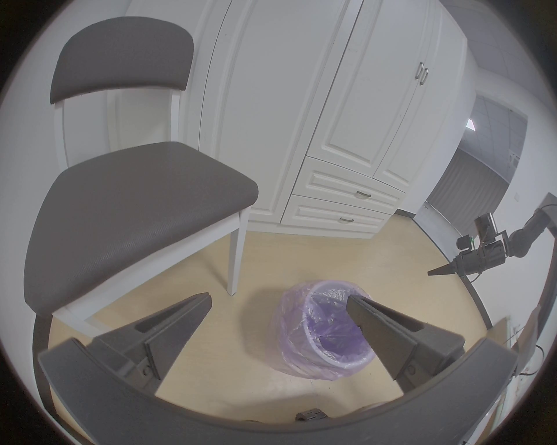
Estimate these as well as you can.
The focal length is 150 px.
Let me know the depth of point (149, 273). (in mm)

It's about 157 mm away.

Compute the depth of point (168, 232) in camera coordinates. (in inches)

The camera is 6 in from point (168, 232).

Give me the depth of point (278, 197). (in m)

Depth: 0.67 m.

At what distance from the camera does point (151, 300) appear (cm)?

I'd say 39 cm.

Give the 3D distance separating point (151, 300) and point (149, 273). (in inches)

16 in or so.

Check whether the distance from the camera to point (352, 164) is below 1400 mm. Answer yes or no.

yes

